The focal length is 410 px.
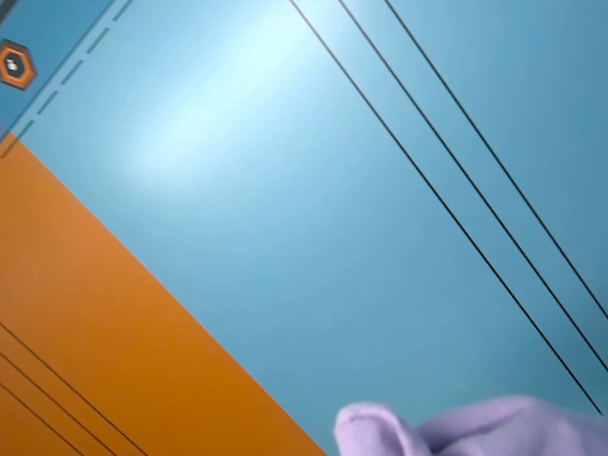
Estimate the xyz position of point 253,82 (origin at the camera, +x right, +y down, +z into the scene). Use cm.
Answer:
(-4.9, -14.2, 46.1)

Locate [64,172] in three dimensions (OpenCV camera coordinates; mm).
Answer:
(-262, -57, 529)

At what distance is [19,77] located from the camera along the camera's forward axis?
0.512 meters

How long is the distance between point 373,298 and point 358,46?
10.32 inches

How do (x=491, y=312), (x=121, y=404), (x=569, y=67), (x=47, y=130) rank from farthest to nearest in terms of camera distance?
(x=121, y=404) → (x=47, y=130) → (x=491, y=312) → (x=569, y=67)

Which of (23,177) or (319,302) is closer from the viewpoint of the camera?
(319,302)

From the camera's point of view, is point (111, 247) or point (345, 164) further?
point (111, 247)

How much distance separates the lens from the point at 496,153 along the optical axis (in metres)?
0.423

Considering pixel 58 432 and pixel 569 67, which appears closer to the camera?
pixel 569 67

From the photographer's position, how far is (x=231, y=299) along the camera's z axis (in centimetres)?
52.6

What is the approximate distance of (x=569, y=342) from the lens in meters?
0.449

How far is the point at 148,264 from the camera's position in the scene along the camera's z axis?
53.7cm

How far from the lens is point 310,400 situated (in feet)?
1.771

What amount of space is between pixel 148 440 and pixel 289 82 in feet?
1.598

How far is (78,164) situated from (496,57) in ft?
1.542

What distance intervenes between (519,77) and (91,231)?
0.509 metres

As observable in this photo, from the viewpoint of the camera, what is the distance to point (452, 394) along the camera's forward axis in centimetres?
49.7

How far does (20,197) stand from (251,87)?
0.991 ft

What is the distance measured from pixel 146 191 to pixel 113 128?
7.0 centimetres

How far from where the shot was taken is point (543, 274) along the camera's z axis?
439mm

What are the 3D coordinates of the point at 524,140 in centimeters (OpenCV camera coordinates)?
(23.7, -8.8, 41.3)

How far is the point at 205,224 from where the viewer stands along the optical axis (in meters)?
0.510

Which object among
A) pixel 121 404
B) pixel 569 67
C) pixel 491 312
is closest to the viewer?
pixel 569 67
